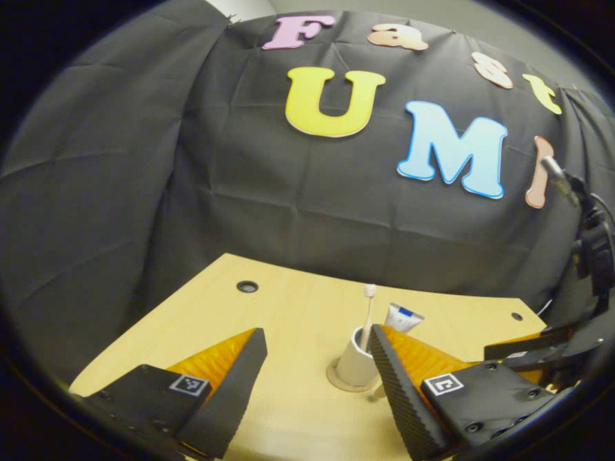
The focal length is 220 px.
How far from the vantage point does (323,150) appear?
28.70 inches

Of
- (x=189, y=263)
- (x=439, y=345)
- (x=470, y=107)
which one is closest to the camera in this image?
(x=439, y=345)

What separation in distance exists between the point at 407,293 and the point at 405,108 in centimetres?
75.5

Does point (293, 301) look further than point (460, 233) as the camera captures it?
No

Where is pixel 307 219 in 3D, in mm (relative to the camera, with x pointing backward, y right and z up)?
(-789, -2, 45)

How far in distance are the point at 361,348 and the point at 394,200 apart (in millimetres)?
588

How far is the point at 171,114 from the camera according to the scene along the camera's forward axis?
2.334 feet

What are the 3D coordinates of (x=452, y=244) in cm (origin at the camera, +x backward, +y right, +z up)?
(-68.6, 54.1, -6.2)

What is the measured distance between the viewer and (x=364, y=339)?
0.920 feet

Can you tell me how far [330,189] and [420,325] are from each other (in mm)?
572

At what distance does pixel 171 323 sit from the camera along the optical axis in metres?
0.355

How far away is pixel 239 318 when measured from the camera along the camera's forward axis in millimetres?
434

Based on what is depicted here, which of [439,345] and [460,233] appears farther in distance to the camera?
[460,233]

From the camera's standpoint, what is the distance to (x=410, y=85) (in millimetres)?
594

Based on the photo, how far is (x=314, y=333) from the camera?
0.428 metres

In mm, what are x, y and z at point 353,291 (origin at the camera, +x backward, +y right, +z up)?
(-630, 138, -210)

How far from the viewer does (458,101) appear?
539mm

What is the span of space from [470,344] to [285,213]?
0.768m

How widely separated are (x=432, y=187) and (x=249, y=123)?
75.0 centimetres

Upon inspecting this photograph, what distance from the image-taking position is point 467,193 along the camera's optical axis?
634mm

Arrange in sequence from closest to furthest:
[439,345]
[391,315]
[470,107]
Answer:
[391,315], [439,345], [470,107]

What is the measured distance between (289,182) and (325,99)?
396 mm

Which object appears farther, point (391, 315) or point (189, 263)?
point (189, 263)
